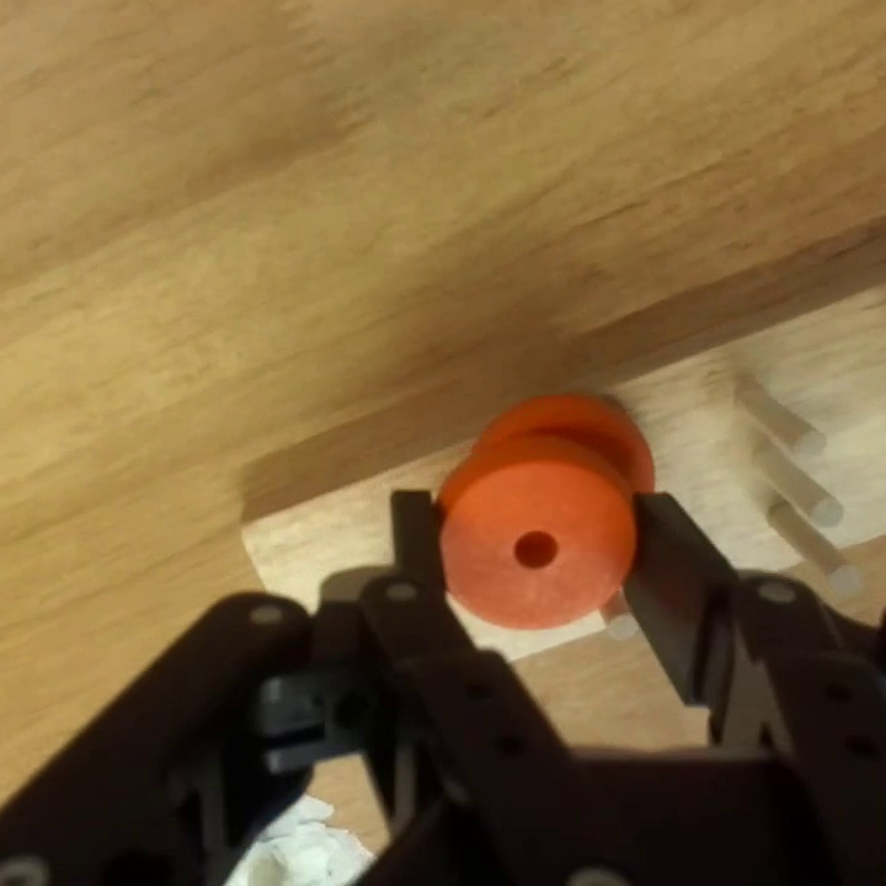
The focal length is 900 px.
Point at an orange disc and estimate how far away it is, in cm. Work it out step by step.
Pixel: (537, 496)
Edge pixels: (538, 435), (538, 628)
Size in pixels = 628 - 435 = 193 px
Actual size ~ 3.5 cm
Distance = focal length * actual size / size in pixels = 900 * 3.5 / 193 = 16.3 cm
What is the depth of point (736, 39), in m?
0.17
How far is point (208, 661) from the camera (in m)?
0.11
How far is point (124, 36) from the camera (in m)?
0.17
